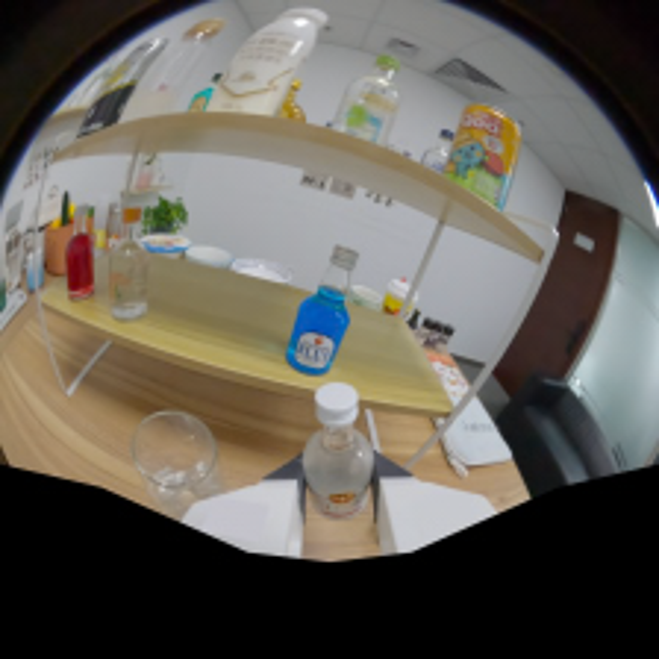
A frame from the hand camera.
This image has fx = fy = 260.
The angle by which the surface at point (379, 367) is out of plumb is 90 degrees.
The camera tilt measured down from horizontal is 28 degrees.
